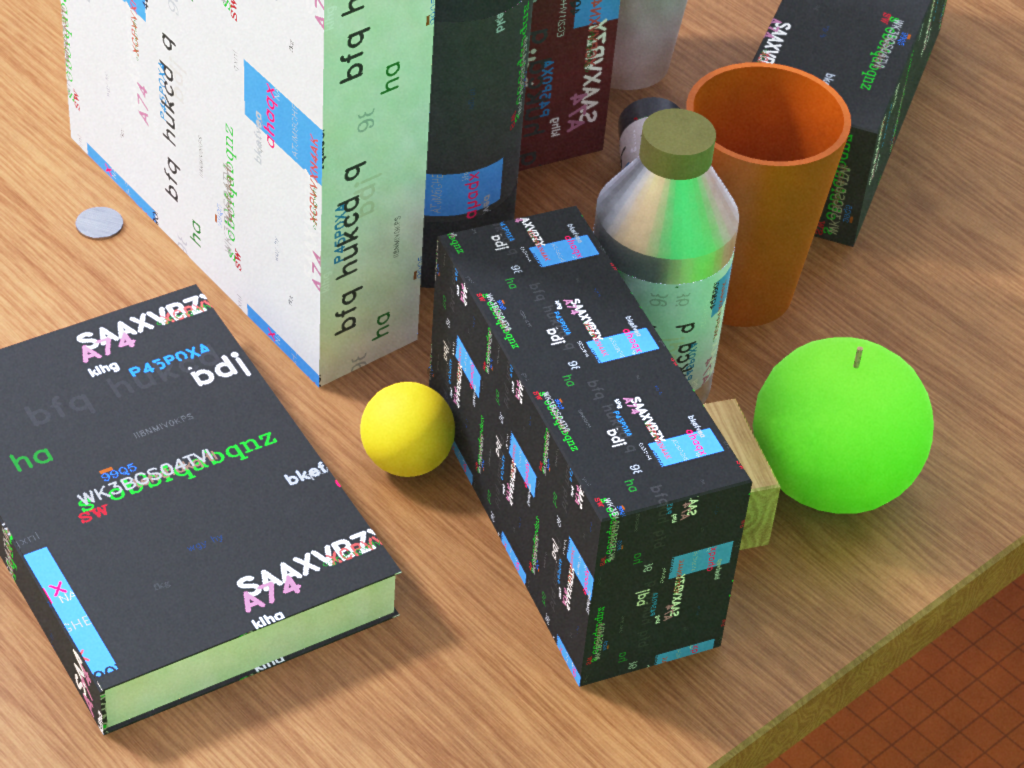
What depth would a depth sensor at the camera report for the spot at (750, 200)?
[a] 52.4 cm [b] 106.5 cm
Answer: b
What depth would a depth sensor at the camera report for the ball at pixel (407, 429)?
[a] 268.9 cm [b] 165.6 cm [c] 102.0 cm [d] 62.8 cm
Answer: c
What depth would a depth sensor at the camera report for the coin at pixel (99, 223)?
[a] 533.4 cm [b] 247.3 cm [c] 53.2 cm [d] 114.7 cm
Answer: d
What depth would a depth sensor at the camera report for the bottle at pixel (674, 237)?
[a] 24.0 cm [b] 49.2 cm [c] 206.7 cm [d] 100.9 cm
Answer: d
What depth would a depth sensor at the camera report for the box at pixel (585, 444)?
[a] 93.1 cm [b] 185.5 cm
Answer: a
